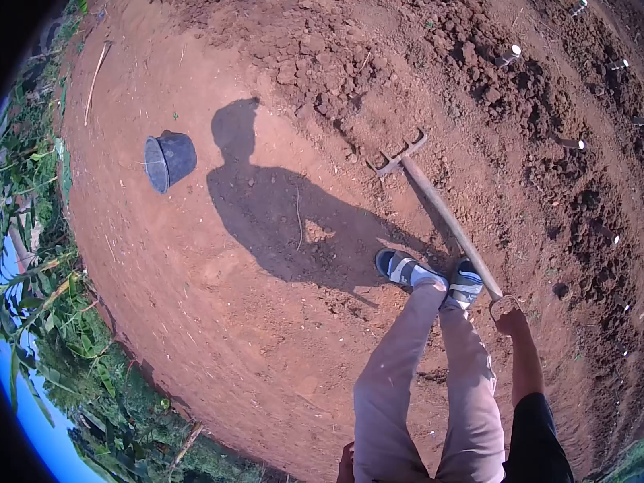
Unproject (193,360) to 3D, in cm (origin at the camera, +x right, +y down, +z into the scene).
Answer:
(-151.1, 132.5, 230.0)

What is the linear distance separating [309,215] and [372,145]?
0.318m

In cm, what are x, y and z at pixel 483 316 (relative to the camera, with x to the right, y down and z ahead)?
(59.9, 28.6, 75.7)

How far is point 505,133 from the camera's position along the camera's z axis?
519 millimetres

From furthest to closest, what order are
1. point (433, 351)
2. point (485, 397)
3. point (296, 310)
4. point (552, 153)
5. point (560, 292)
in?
1. point (296, 310)
2. point (433, 351)
3. point (560, 292)
4. point (552, 153)
5. point (485, 397)

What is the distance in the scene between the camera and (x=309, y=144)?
0.793 metres

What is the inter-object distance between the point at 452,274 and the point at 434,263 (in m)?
0.075

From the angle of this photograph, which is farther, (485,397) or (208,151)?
(208,151)

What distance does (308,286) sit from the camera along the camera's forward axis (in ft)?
3.932

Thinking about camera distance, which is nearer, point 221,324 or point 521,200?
point 521,200

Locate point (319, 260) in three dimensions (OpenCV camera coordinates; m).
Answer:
(-0.010, 0.071, 0.929)

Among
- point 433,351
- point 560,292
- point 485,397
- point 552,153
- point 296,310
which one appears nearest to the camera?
point 485,397

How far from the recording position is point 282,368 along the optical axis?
137.4cm

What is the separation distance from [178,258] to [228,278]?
38.3cm

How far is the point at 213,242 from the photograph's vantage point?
1.314m

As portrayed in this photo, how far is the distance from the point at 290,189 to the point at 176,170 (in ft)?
2.275

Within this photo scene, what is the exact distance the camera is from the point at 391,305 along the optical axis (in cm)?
89.1

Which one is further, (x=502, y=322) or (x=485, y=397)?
(x=502, y=322)

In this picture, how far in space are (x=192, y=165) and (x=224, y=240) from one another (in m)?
0.457

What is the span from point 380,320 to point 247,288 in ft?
2.561

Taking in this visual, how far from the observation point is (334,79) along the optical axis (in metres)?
0.639

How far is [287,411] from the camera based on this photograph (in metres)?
1.725

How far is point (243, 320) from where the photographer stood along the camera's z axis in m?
1.361
